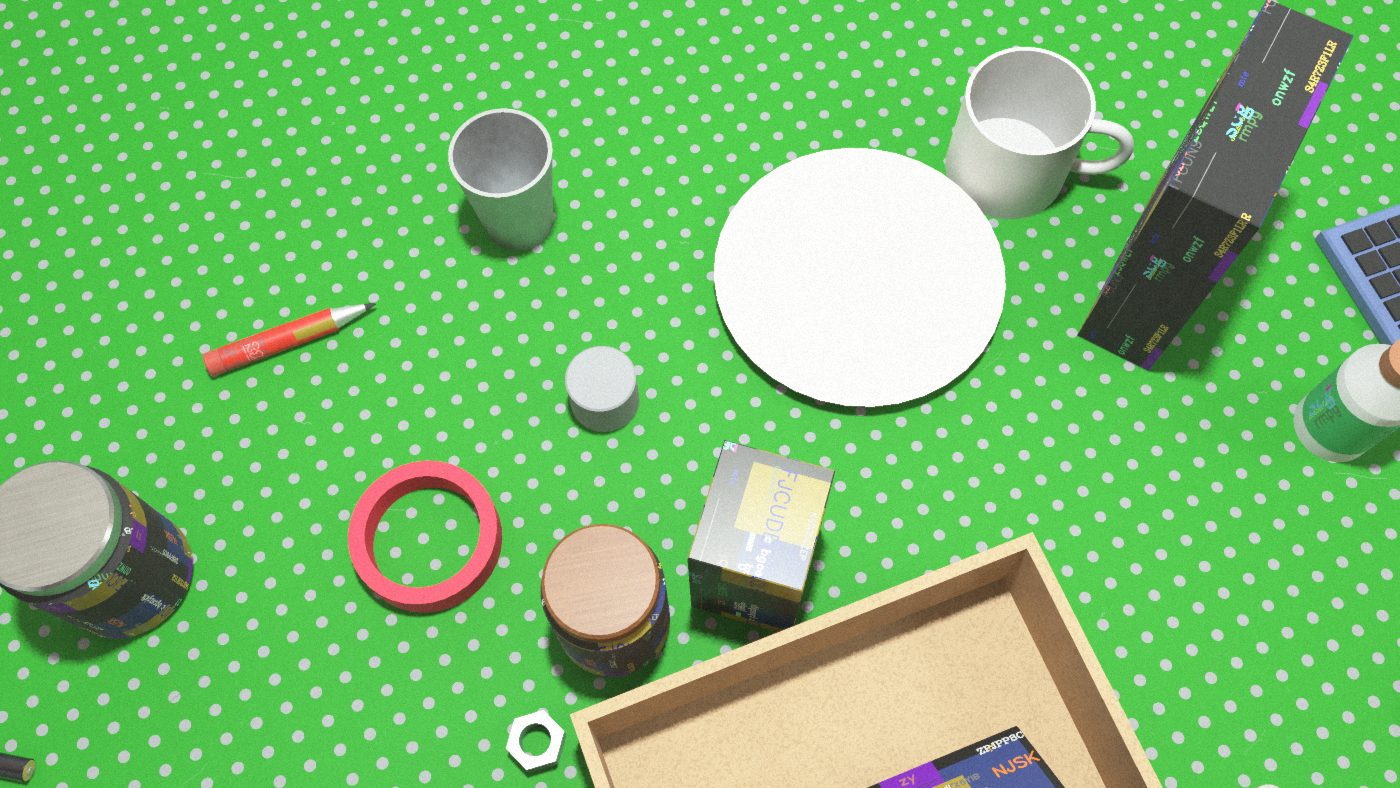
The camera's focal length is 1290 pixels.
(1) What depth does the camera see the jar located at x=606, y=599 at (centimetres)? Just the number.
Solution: 74.2
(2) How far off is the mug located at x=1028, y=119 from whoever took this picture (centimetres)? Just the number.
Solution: 98.2
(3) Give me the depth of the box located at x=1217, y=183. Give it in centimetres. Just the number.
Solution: 73.5
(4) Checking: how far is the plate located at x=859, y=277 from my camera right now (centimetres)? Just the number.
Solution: 93.8
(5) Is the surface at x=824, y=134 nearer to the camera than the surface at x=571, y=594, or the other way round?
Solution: surface at x=571, y=594
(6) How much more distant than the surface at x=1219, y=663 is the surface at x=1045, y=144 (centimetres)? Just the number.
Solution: 14.6
